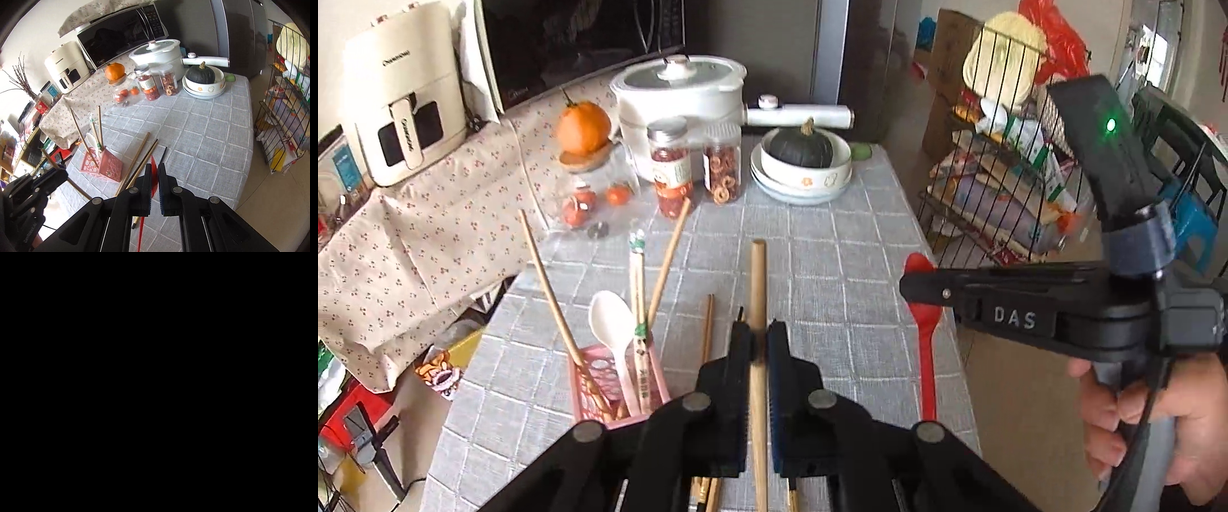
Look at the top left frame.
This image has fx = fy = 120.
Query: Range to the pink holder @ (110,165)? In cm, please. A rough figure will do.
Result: 30 cm, roughly.
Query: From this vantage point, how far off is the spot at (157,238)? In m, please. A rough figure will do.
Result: It's 0.21 m away.
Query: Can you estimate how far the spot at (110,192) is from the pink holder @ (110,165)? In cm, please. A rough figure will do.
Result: Roughly 9 cm.
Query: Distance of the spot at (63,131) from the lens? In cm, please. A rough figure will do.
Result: The camera is 64 cm from the spot at (63,131).
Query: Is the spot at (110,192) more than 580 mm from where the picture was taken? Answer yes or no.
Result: No.
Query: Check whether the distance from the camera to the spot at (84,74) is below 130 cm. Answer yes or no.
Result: Yes.
